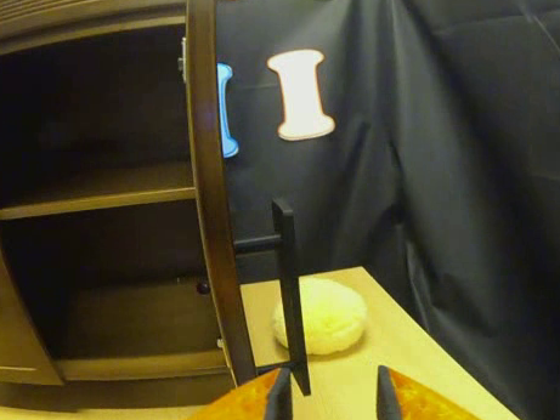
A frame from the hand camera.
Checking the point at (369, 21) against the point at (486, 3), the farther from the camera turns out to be the point at (369, 21).
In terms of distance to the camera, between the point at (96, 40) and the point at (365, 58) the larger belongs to the point at (365, 58).
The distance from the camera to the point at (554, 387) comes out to 0.571 m.
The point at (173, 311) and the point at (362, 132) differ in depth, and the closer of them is the point at (173, 311).
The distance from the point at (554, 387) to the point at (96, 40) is 1.017 m.
